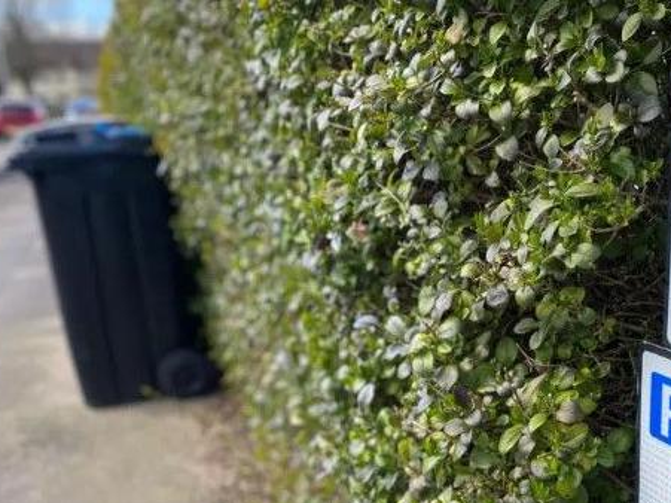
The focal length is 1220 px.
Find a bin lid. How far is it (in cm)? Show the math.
Position in the image: (79, 143)
Edges: (11, 157), (149, 134)
Size in the image = √((149 − 11)² + (157 − 134)²) = 140 px
True size ≈ 50.3 cm
Depth = focal length × true size ÷ size in the image = 1220 × 50.3 ÷ 140 = 438.3 cm
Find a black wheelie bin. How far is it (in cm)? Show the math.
Position in the image: (115, 261)
Edges: (73, 124), (153, 392)
Size in the image = √((153 − 73)² + (392 − 124)²) = 280 px
True size ≈ 101.6 cm
Depth = focal length × true size ÷ size in the image = 1220 × 101.6 ÷ 280 = 442.7 cm
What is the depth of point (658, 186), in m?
2.079
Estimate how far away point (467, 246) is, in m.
2.174
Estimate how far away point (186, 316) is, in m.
4.589
